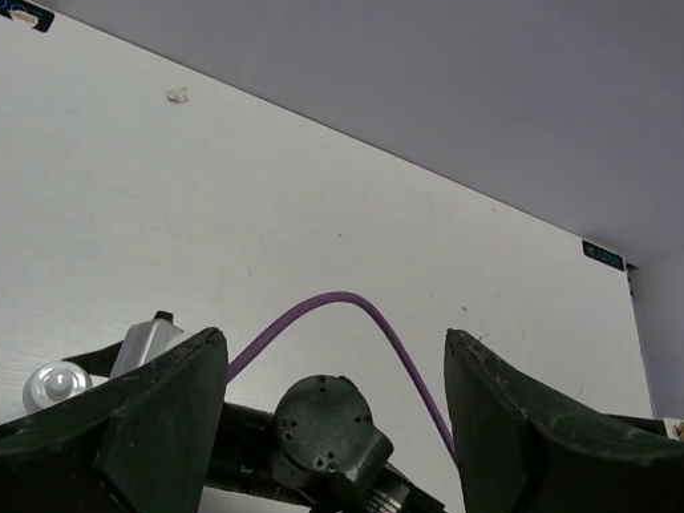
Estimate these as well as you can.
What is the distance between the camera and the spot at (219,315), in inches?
Maybe 22.3 inches.
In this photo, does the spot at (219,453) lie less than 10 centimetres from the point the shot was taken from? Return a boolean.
false
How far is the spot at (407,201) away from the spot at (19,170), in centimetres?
About 48.2 centimetres apart.
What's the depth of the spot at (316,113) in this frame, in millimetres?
Roughly 737 millimetres.
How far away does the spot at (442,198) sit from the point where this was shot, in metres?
Estimated at 0.806 metres.
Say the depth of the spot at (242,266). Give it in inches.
Roughly 23.7 inches.
